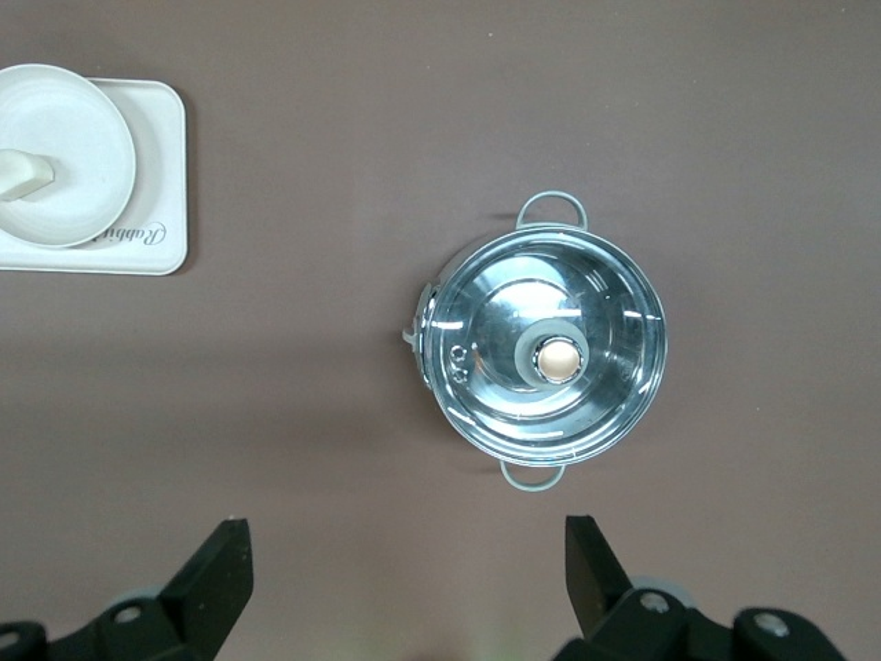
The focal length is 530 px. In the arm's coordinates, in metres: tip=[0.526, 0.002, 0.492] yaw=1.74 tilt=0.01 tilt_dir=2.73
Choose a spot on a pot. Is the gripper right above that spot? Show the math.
Pot: pixel (537, 338)
Going straight down, the gripper lands at: (428, 350)
Offset right in the picture ≈ 0.101 m
Offset up in the picture ≈ 0.016 m
Picture right, in the arm's axes = (cos(yaw), sin(yaw)) = (cos(1.74), sin(1.74)) = (-0.168, 0.986)
Picture up, in the arm's axes = (-sin(yaw), cos(yaw)) = (-0.986, -0.168)
Move = offset right × picture right + offset up × picture up = 0.101 × (-0.168, 0.986) + 0.016 × (-0.986, -0.168) = (-0.033, 0.097) m
Target = tip + move = (0.526, 0.002) + (-0.033, 0.097) = (0.493, 0.099) m
Length of the move = √((-0.033)² + 0.097²) = 0.102 m
Lined up (within 0.02 m)? 0.102 ≥ 0.02, so no
